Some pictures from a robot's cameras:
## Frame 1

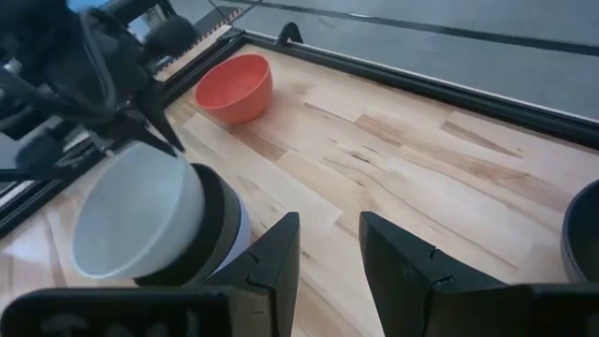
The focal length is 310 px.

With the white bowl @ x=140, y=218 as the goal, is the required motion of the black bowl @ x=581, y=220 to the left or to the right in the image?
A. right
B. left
B.

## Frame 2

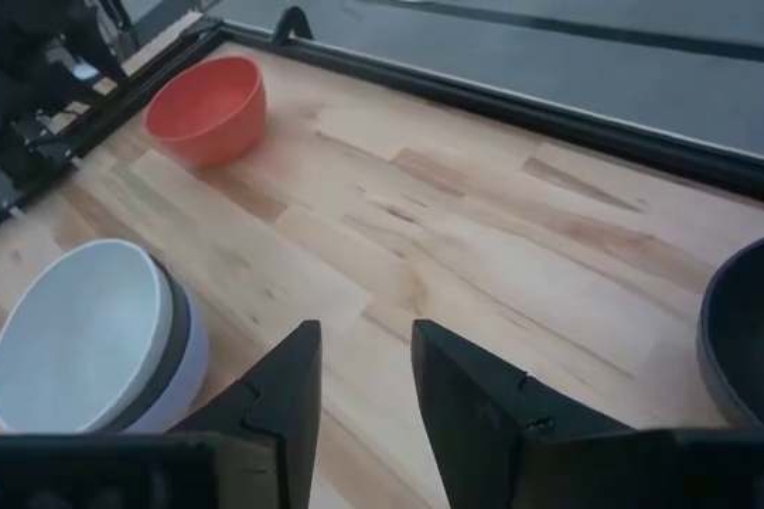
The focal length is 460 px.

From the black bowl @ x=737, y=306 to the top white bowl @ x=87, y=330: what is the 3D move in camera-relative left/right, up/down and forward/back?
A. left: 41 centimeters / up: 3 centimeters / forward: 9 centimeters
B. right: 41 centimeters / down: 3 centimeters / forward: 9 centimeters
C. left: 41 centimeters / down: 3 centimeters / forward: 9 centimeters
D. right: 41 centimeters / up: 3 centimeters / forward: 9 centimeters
C.

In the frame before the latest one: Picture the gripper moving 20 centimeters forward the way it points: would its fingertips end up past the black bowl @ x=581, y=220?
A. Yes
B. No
A.

